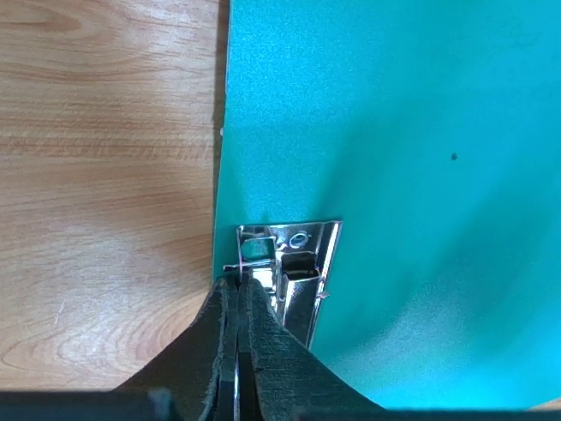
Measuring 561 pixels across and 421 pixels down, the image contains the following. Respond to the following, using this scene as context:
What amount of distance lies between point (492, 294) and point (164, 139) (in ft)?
0.48

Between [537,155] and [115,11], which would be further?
[537,155]

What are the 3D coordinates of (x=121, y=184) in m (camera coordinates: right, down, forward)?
(-0.035, -0.006, 0.119)

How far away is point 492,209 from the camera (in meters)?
0.17

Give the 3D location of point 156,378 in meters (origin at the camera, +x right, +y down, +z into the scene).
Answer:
(-0.018, 0.025, 0.080)

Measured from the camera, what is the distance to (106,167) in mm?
115

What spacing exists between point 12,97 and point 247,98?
0.153 ft

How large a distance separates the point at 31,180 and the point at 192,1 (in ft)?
0.16

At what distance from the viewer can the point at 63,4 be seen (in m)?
0.09

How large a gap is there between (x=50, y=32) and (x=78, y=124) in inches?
0.75

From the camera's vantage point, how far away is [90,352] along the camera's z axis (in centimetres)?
15.0

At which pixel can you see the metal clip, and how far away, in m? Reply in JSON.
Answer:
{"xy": [296, 268], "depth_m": 0.155}

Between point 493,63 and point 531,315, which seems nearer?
point 493,63

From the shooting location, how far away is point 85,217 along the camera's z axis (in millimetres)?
120

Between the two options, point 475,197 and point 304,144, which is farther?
point 475,197

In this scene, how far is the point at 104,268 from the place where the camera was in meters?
0.13

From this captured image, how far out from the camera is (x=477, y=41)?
5.15 inches

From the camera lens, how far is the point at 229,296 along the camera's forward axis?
129 millimetres
